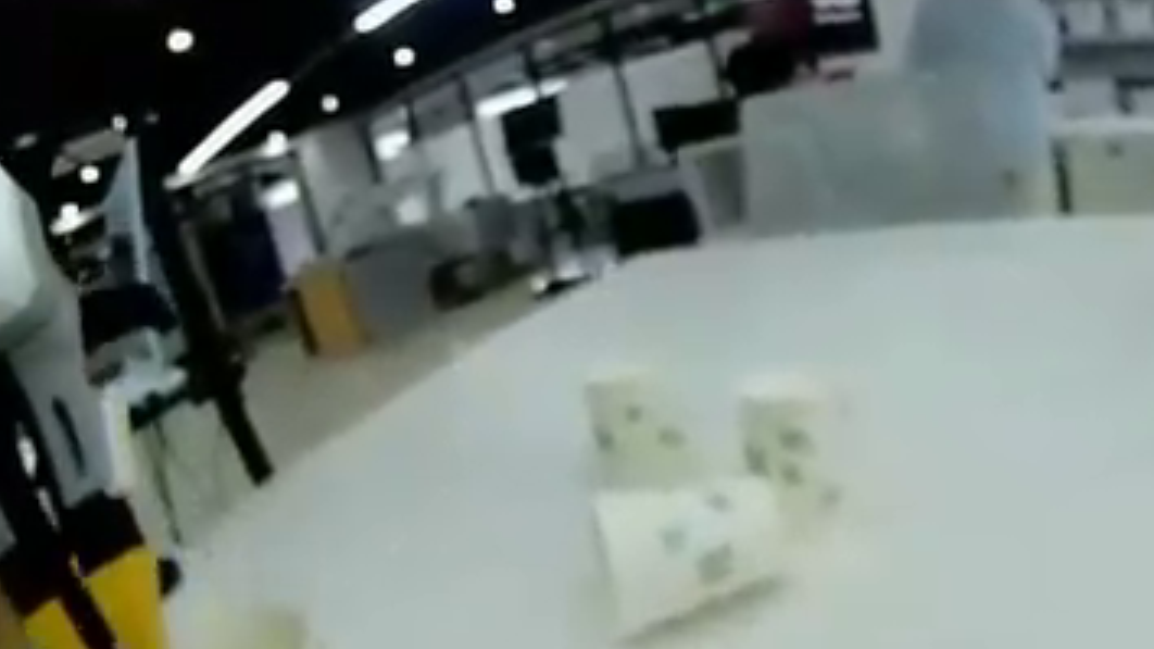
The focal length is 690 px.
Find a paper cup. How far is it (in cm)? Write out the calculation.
Location: (686, 549)
Edges: (681, 489), (703, 608)
Span in pixels = sqrt((703 - 681)**2 + (608 - 489)**2) = 121 px
Physical span ~ 5.5 cm
Distance from the camera = focal length * physical span / span in pixels = 690 * 5.5 / 121 = 31.4 cm
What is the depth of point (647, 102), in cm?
522.7
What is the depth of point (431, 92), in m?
5.278
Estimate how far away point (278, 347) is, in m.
5.209
